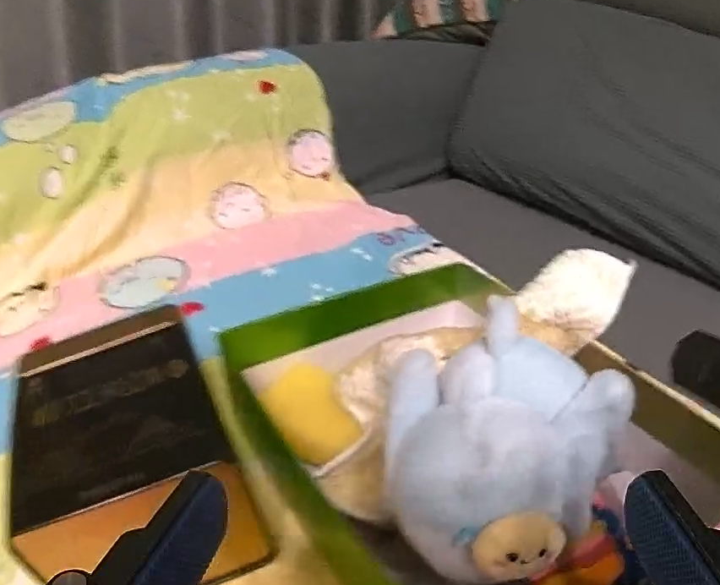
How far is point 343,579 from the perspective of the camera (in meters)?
0.233

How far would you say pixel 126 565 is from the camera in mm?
74

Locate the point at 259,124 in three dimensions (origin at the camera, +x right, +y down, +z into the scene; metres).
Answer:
(-0.137, -0.222, 0.660)

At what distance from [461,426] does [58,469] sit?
184 millimetres

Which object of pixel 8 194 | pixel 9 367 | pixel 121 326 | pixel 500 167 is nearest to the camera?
pixel 121 326

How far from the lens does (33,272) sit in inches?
20.93

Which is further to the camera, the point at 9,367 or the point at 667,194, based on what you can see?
the point at 667,194

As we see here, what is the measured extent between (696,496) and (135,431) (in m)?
0.313

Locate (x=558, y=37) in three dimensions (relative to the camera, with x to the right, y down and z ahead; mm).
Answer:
(294, -404, 701)

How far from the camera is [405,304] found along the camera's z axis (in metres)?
0.390

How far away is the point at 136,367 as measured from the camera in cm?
26.3

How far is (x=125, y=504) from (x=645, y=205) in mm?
634

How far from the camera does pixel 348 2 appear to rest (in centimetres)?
119.6

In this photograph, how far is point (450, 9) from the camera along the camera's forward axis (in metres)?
0.926

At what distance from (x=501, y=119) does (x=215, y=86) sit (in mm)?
422

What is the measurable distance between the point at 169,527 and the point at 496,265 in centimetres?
53.4

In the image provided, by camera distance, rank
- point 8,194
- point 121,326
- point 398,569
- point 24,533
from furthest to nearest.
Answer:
point 8,194 → point 121,326 → point 398,569 → point 24,533

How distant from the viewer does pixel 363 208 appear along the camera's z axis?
67.5 centimetres

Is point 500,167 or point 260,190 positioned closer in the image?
point 260,190

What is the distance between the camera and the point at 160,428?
0.226 m

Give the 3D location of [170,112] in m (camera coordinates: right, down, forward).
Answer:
(-0.243, -0.227, 0.602)

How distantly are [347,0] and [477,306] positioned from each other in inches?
43.74

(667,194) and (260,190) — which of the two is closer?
(667,194)
